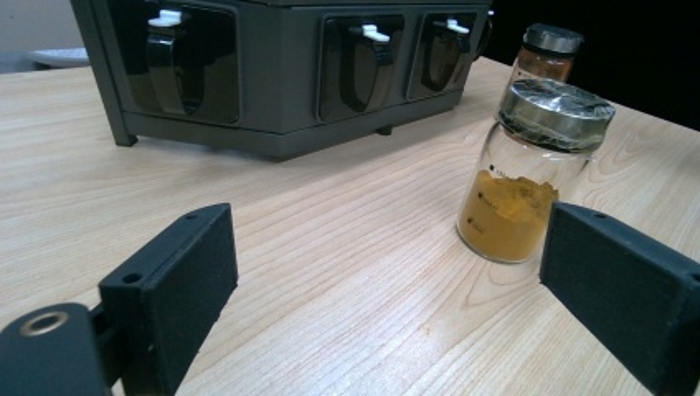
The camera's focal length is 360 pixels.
Estimate the distance from the camera to the surface at [439, 66].
14 inches.

Estimate the distance from the camera to the surface at [203, 86].
10 inches.

Estimate the distance from the camera to the surface at [354, 109].
12 inches.

Estimate the distance from the camera to the surface at [339, 320].
7 inches.

Estimate the distance from the camera to the surface at [193, 299].
3 inches.

Estimate the distance from the camera to the surface at [339, 296].
8 inches.

